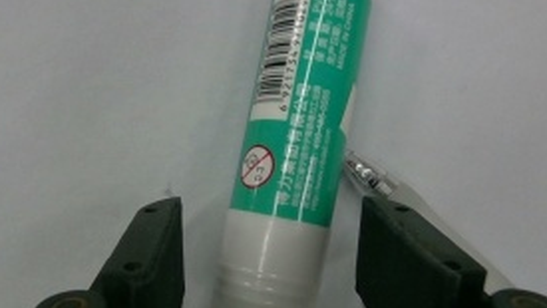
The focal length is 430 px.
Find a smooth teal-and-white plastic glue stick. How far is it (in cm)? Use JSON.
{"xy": [303, 142], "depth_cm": 9.7}
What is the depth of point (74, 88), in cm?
12.2
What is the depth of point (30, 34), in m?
0.123
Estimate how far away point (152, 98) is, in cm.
12.1
